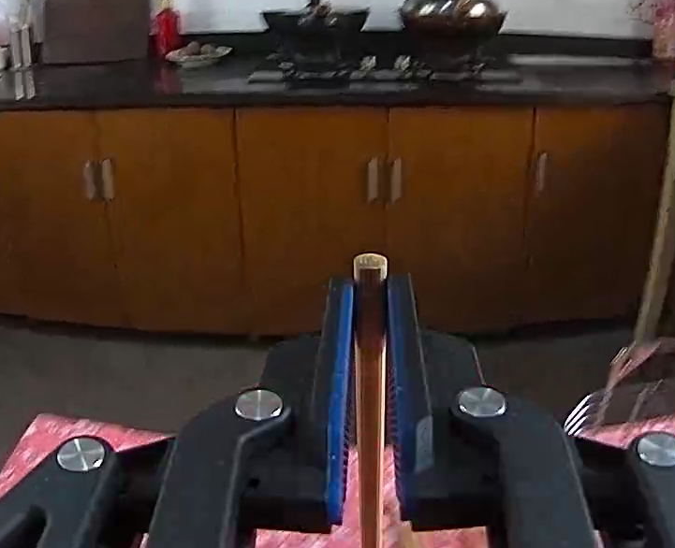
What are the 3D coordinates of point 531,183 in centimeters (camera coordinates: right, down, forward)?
(50.2, -22.3, 142.7)

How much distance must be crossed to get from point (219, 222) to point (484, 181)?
0.692 metres

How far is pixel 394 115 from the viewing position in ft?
4.421

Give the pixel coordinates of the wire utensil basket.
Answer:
(663, 385)

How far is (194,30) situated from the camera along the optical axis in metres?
1.775

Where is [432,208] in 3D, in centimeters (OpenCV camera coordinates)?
(24.4, -16.7, 145.9)

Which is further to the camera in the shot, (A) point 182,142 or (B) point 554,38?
(B) point 554,38

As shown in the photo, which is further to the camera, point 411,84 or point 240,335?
point 240,335

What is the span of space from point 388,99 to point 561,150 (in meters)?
0.469

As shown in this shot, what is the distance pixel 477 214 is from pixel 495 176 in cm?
11.2

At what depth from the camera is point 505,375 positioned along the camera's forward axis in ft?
4.978

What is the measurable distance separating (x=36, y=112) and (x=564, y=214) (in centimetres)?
144.7

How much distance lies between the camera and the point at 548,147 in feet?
4.525

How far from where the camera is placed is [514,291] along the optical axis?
158.4cm

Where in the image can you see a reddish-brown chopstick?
[369, 493]

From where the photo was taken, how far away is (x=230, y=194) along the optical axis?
1451 mm

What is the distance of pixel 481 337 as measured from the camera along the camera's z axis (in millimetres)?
1673

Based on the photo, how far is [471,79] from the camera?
4.687ft

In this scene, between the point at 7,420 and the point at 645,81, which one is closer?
the point at 7,420
